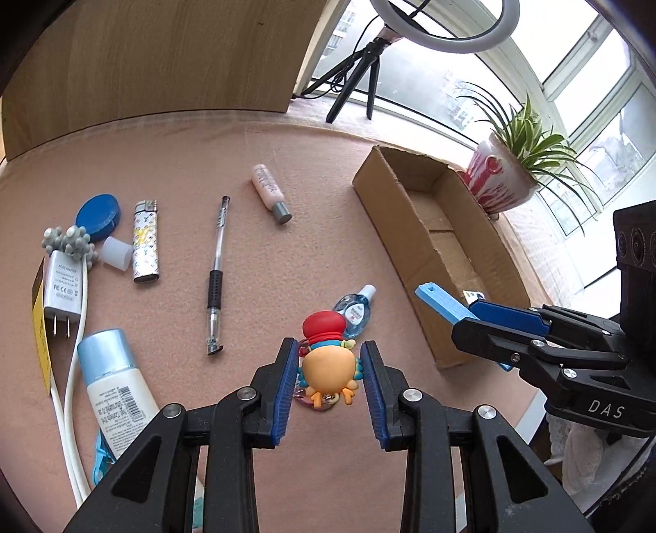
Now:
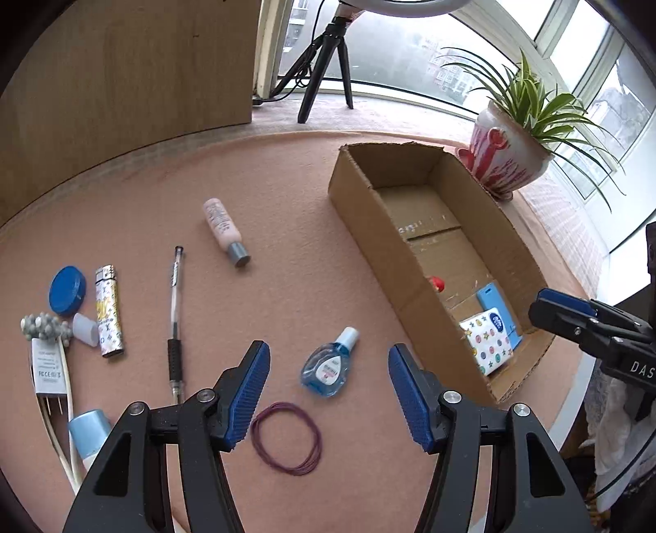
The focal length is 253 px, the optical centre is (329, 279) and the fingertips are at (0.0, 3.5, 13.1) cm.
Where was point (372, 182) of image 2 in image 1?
[397, 177]
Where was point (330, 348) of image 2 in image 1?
[354, 298]
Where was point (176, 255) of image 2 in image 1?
[224, 203]
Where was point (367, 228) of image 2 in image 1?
[387, 213]
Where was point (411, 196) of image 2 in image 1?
[417, 199]
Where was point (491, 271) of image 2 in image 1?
[475, 269]
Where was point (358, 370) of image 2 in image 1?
[374, 322]
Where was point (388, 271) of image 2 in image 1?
[402, 248]
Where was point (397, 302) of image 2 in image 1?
[404, 274]
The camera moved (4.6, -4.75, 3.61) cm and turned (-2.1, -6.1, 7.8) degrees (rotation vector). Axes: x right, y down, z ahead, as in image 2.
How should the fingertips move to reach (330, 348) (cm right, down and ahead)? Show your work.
Same point in image 1: (354, 298)
Lens distortion: small
Without the rotation = (354, 298) rotated by (2.1, 6.1, -7.8) degrees = (383, 283)
Disparity in y = 283 - 348 = -65 px
Pixels from centre = 283 - 279 = 4 px
Depth = (focal length * move down - pixels from centre * move ahead) / disparity = (253 * (-4.75) - 4 * 3.61) / (-65) = (-1201.75 - 14.44) / (-65) = -1216.19 / (-65) = 18.7 cm
Right of the camera = (x - centre x) * depth / focal length = (330 - 329) * 18.7 / 253 = 0.1 cm
Down from the camera = (y - centre y) * depth / focal length = (348 - 279) * 18.7 / 253 = 5.1 cm
From the fingertips = (right, down, depth) - fingertips = (0.1, 5.1, 18.7) - (0.0, 3.5, 13.1) = (0.1, 1.6, 5.6) cm
Between the fingers? no
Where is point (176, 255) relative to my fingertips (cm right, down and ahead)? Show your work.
Same point in image 1: (224, 203)
Lens distortion: too large to triangulate
Estimated depth ~ 18.8 cm
Right of the camera ~ -13.1 cm
Down from the camera ~ -2.0 cm
From the fingertips = (right, down, depth) - fingertips = (-13.1, -2.0, 18.8) - (0.0, 3.5, 13.1) = (-13.1, -5.5, 5.7) cm
Between the fingers? no
